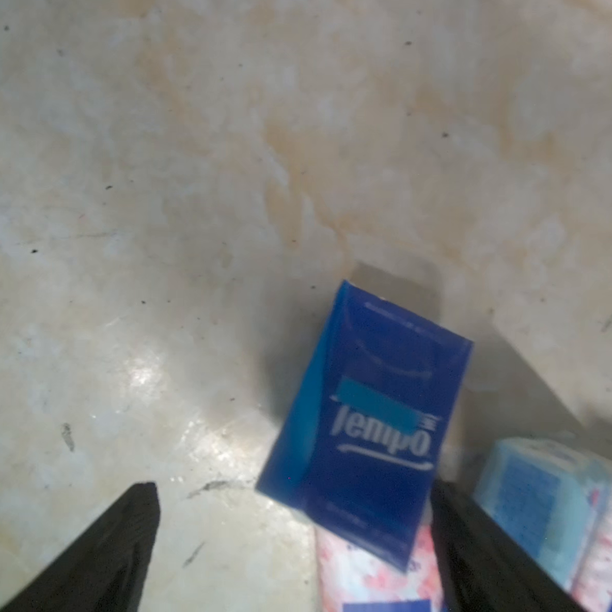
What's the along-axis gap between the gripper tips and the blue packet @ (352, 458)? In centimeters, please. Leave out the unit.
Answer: 1.5
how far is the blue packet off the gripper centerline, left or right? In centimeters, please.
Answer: 1.6 to the right
